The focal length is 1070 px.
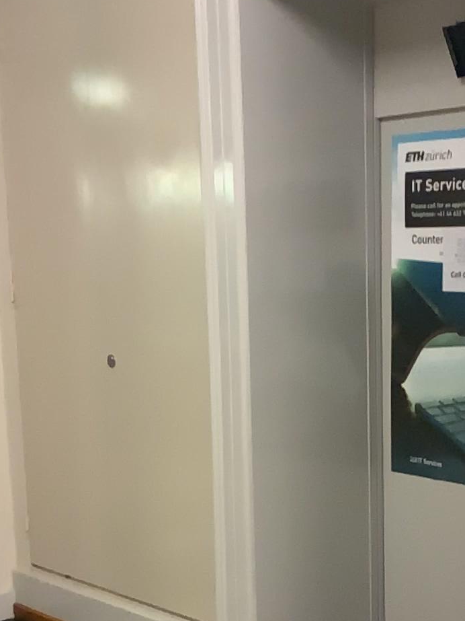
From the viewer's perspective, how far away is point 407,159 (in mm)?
3669

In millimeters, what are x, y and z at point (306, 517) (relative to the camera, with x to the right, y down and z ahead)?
(254, 711, 3639)

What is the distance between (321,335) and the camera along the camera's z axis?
365 cm

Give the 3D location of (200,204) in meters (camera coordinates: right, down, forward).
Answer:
(-0.10, -0.34, 3.49)

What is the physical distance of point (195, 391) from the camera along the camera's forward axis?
11.7 feet

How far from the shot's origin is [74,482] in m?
4.22

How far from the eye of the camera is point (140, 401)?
12.6ft

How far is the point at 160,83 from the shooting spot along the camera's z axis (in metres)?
3.62

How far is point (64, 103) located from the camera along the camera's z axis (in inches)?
161

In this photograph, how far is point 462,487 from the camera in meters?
3.55

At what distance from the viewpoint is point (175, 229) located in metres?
3.63

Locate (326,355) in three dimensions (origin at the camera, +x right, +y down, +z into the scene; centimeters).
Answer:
(32, 16, 366)
